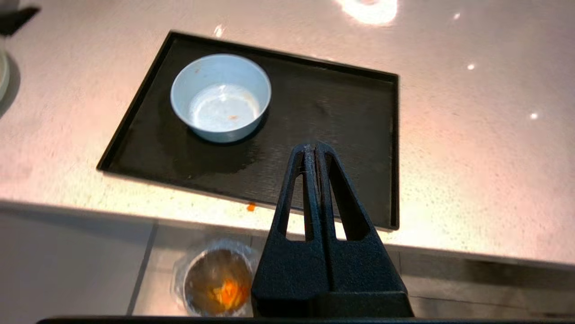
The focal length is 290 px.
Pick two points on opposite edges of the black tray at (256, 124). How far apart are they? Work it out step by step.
Physical span: about 36.6 cm
Edges: (132, 101), (398, 152)
Apparent span = sqrt((398 - 132)^2 + (152 - 101)^2) = 271 px
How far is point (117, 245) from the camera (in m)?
0.819
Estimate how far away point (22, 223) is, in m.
0.494
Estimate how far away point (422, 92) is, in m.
0.480
